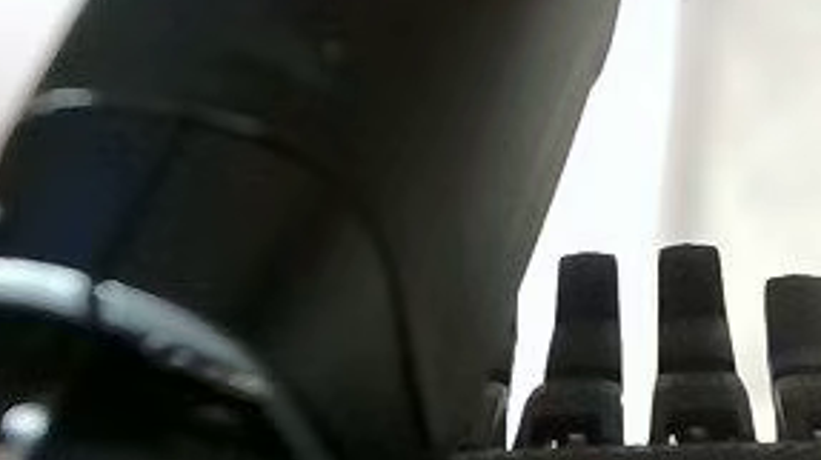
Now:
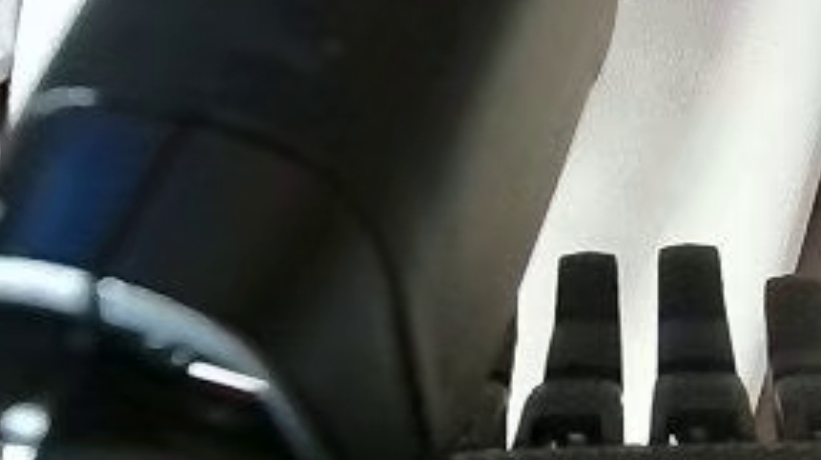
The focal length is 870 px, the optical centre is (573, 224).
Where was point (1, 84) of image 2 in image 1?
out of view
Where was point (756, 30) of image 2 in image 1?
out of view
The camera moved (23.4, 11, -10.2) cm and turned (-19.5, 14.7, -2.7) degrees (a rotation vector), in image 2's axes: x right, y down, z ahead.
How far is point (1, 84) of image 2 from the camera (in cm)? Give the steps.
Same point in image 1: out of view, so can't triangulate
Estimated depth: about 107.9 cm
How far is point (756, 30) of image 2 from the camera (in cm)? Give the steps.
Same point in image 1: out of view, so can't triangulate
Estimated depth: about 42.3 cm
